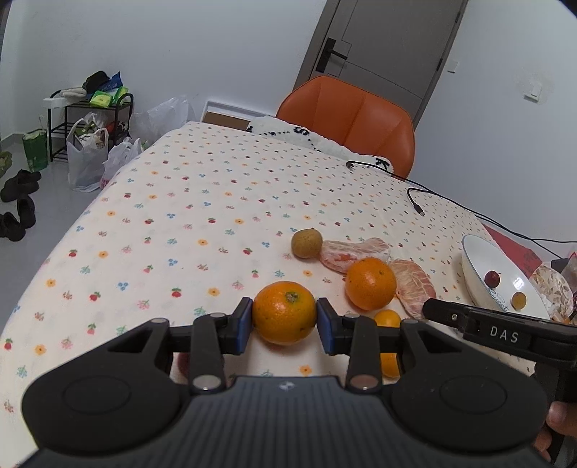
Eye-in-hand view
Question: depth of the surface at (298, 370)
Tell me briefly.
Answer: Roughly 14.8 cm from the viewpoint.

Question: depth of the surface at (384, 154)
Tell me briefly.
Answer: 80.4 cm or so.

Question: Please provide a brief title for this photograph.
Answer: Tabletop Before a Robotic Gripper

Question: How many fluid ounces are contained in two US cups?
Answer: 16 US fluid ounces

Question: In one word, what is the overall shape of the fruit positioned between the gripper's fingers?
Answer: Round

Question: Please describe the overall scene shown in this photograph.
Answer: A black gripper reaches over a table covered with a pale, dotted cloth, on which several pieces of fruit and other small items rest. An orange-brown chair stands at the far end of the table, near a grey door. Shoes, plastic bags and a small dark rack are visible on the floor to the left.

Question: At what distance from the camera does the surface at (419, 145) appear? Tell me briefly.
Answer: Estimated at 152.7 cm.

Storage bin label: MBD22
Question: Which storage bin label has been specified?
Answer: The specified storage bin label is MBD22.

